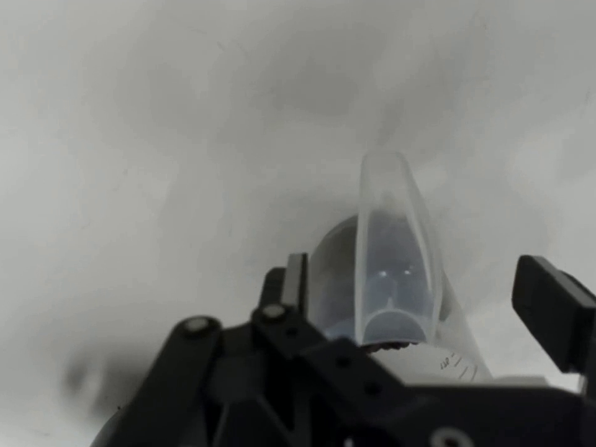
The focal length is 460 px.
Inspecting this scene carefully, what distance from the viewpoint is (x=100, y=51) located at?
191 mm

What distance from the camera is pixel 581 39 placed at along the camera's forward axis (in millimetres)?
176

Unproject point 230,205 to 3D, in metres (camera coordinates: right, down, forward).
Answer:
(-0.034, -0.009, 0.231)

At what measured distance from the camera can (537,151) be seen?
20.4 cm

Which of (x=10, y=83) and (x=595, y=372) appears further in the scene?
(x=10, y=83)

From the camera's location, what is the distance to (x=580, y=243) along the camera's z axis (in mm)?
232

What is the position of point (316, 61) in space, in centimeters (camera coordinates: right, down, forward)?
(0.8, -6.6, 18.7)

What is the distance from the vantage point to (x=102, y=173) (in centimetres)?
22.5

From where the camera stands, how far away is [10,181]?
0.232m

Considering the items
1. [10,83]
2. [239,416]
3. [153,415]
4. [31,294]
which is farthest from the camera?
[31,294]

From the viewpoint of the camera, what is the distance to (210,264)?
0.256 meters

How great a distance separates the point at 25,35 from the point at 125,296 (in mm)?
146

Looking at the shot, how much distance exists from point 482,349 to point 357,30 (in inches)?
8.48

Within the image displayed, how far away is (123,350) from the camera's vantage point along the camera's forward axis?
1.001 feet

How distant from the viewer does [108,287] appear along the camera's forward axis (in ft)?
0.891

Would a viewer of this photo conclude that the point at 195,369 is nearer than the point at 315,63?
Yes

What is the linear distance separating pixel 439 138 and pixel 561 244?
0.095 metres

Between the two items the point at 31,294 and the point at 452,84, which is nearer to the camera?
the point at 452,84

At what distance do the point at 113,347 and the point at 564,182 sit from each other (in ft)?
0.928

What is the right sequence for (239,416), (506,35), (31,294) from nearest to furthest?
(239,416) < (506,35) < (31,294)

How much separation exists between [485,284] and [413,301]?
11.5cm

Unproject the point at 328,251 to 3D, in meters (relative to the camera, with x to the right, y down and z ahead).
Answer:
(0.016, 0.014, 0.233)

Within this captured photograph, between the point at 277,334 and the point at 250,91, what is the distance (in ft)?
0.394
